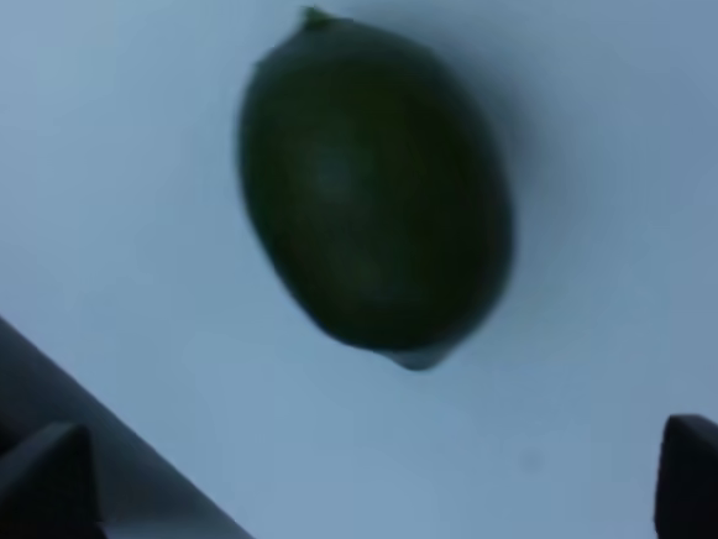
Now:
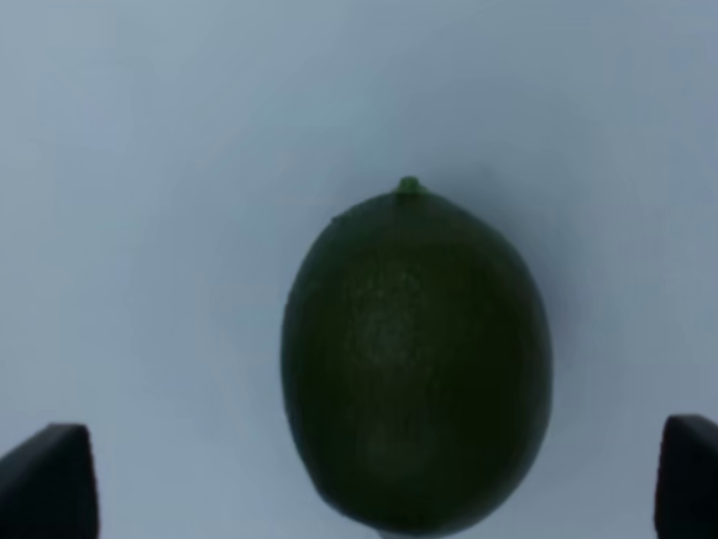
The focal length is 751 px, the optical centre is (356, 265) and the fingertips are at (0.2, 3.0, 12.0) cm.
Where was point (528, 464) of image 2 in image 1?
[509, 259]
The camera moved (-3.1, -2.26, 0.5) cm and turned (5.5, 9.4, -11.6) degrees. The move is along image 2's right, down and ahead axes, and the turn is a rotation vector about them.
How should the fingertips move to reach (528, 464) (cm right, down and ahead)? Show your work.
In image 1: (509, 259)
Lens distortion: small
Corrected for the turn = (509, 259) rotated by (-5.5, -9.4, 11.6) degrees = (376, 349)
Shift in x = 376 - 528 = -152 px
Pixels from centre = 376 - 356 = 20 px
Depth = (focal length × move right - pixels from centre × move ahead) / shift = (751 × (-3.1) - 20 × 0.5) / (-152) = (-2328.1 - 10) / (-152) = -2338.1 / (-152) = 15.4 cm
Right of the camera = (x - centre x) × depth / focal length = (528 - 356) × 15.4 / 751 = 3.5 cm
Down from the camera = (y - centre y) × depth / focal length = (464 - 265) × 15.4 / 751 = 4.1 cm
From the fingertips = (right, down, depth) - fingertips = (3.5, 4.1, 15.4) - (0.2, 3.0, 12.0) = (3.3, 1.1, 3.4) cm
If I closed now, would that point be between the fingertips? no
